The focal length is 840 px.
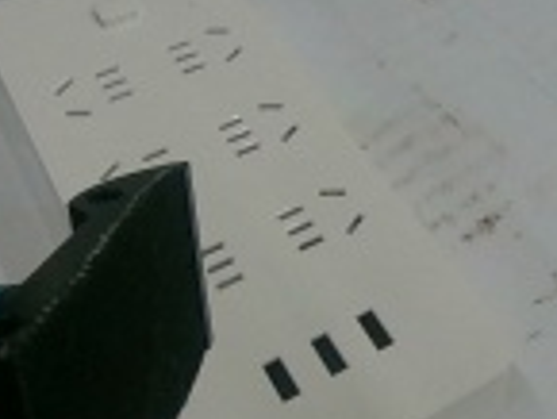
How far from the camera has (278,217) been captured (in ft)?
0.82

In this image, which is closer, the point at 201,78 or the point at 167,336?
the point at 167,336

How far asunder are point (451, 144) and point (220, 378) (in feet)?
0.43

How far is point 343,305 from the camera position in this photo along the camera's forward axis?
227 mm

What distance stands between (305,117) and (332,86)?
5.5cm

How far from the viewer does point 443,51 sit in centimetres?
32.9

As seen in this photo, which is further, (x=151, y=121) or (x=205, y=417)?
(x=151, y=121)

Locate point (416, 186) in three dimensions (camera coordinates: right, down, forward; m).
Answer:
(0.048, -0.008, 0.288)

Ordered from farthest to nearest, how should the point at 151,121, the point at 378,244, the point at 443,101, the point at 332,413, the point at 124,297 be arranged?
the point at 443,101 > the point at 151,121 > the point at 378,244 > the point at 332,413 > the point at 124,297

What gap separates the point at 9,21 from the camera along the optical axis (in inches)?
12.49

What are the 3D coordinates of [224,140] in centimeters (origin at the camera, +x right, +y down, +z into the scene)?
(-1.5, -2.1, 27.1)

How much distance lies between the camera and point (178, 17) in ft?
1.02

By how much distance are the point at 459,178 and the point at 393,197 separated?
0.05m

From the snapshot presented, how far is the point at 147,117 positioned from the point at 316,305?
91 millimetres

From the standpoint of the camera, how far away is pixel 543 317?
250 mm

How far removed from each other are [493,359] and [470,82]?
139 millimetres

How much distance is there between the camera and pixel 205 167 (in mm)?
265

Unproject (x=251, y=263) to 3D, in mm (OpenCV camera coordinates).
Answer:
(-6, 15, 240)

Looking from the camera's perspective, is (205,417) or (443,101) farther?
(443,101)

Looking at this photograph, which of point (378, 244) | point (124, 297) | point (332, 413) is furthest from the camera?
point (378, 244)

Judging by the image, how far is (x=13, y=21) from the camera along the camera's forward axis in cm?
31.7

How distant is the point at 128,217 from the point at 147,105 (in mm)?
191

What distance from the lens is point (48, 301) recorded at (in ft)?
0.27
